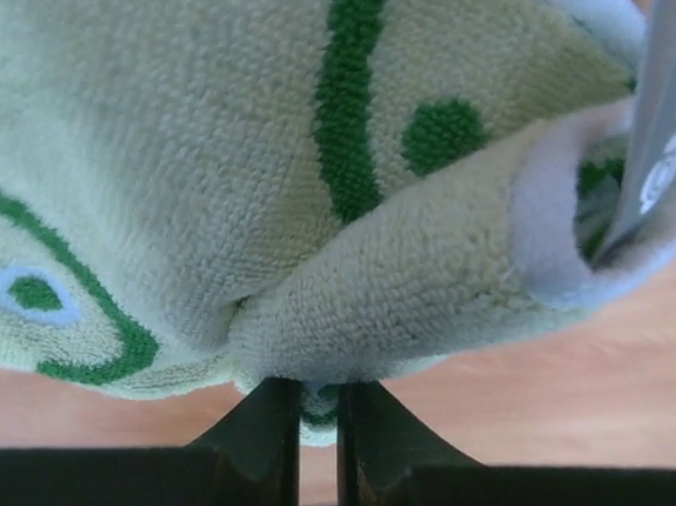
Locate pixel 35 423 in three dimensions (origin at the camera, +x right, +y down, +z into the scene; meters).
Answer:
(-0.131, 0.074, 0.226)

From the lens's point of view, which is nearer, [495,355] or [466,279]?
[466,279]

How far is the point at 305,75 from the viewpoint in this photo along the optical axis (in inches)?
3.11

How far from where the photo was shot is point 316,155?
88mm

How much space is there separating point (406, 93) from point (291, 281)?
0.127ft

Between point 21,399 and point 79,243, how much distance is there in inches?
5.34

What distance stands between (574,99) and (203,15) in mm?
55

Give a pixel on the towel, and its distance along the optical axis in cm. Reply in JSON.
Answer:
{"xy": [153, 144], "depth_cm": 8.4}

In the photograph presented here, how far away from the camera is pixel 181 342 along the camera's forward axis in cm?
11.9

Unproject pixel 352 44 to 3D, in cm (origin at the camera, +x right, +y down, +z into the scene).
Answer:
(0.2, -2.9, 7.6)

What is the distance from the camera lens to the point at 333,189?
93 millimetres

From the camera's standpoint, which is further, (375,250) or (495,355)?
(495,355)

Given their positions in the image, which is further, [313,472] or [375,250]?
[313,472]

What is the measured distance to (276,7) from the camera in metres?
0.07

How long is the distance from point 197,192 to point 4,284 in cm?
6.2

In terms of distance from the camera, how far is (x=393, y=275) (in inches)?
3.18

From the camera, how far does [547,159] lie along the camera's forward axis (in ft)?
0.23

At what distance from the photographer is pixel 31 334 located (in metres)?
0.13
